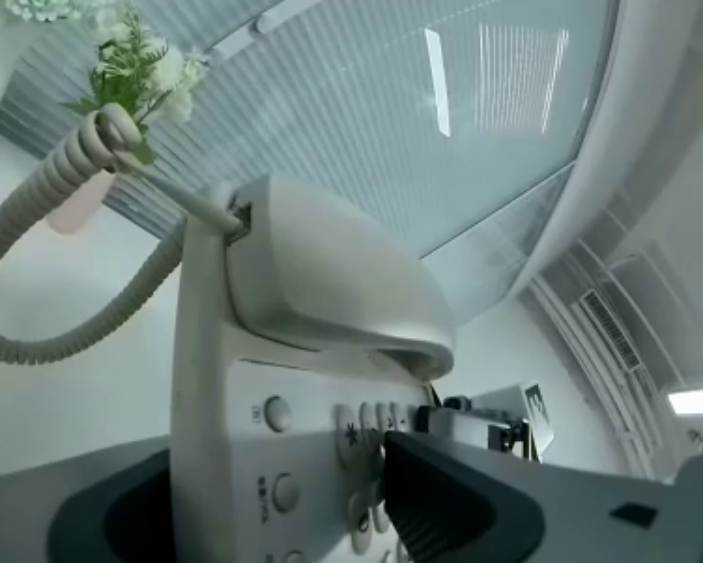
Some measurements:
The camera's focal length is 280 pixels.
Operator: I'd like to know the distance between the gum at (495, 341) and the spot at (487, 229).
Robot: I can't spot any gum.
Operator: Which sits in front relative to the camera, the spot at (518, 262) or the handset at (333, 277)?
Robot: the handset at (333, 277)
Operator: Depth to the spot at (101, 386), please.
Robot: approx. 235 mm
